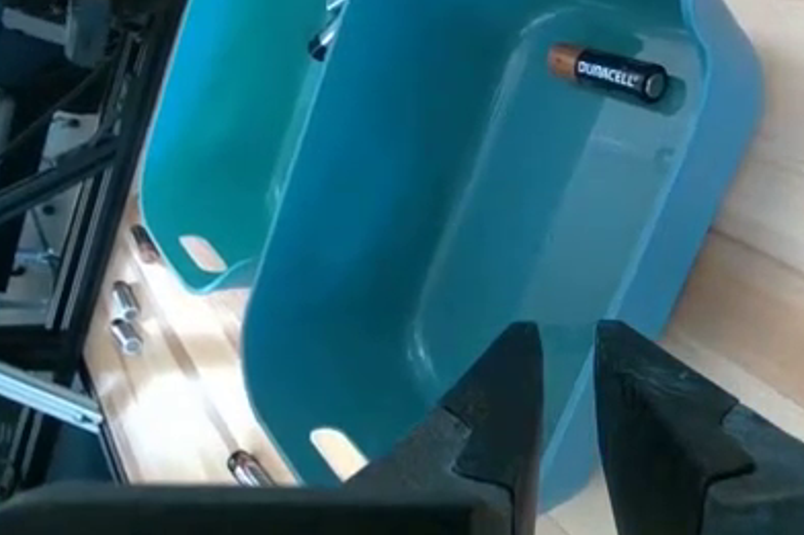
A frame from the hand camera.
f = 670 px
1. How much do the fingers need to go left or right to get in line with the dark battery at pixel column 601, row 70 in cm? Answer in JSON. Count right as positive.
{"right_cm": 2.6}
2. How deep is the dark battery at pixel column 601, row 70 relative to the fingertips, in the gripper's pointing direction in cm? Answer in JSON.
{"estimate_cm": 15.3}
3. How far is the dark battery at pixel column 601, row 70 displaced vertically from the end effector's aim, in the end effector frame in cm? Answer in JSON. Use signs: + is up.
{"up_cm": 2.9}
